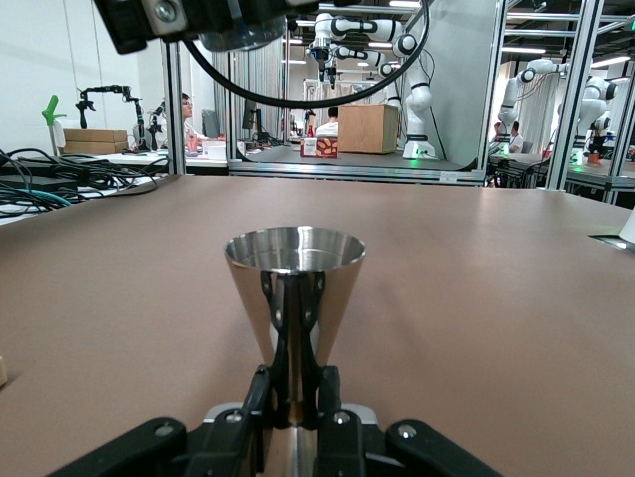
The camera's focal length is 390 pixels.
From the camera, how far is pixel x=534, y=320? Report lengths in cm. Digits only. -> 33.7
For this image, determine the depth of pixel x=94, y=337. Report lengths in cm. Digits only. -> 28.8
Please tell me the depth of pixel x=202, y=182 as seen from the camera. Report lengths in cm. Digits only. -> 111.8
Distance from pixel x=94, y=337 to pixel x=9, y=346? Report lengths in cm. Digits only. -> 5.3
Are the camera and pixel x=108, y=455 separated by more than 20 centimetres? (yes/no) -> no
